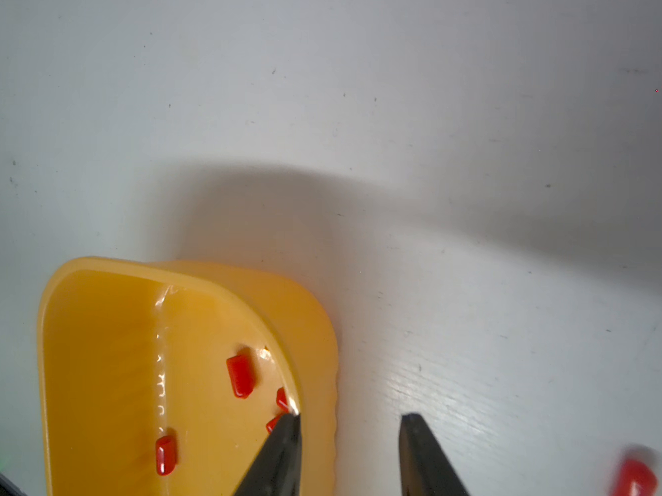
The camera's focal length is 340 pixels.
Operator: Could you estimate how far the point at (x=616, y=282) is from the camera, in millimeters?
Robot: 135 mm
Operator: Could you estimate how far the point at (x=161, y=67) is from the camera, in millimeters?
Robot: 210 mm
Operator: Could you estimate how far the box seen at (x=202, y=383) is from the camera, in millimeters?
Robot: 226 mm
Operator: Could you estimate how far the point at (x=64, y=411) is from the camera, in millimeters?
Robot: 199 mm
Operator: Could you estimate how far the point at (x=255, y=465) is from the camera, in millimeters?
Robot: 76 mm
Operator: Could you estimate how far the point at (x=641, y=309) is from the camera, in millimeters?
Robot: 133 mm
